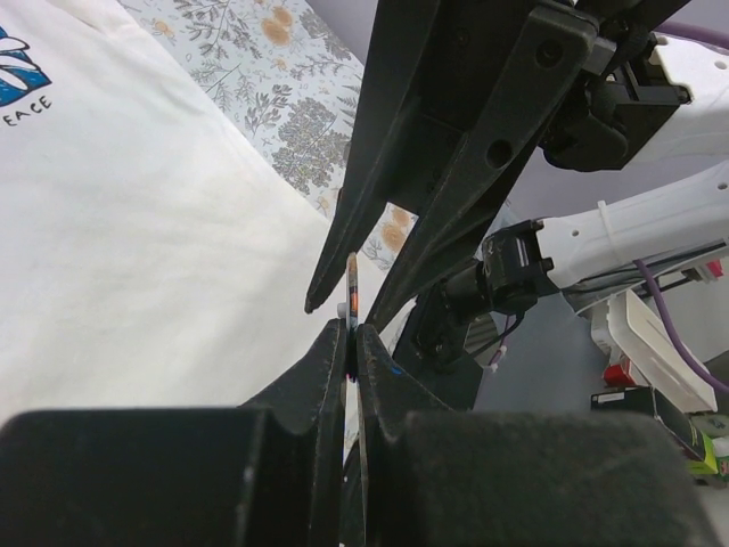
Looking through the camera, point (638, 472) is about 31 millimetres away.
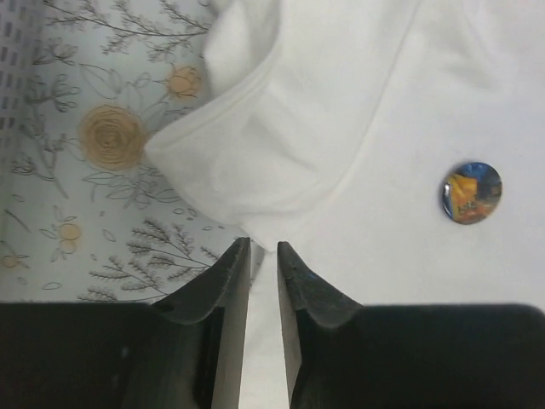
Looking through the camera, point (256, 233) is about 222 millimetres away.
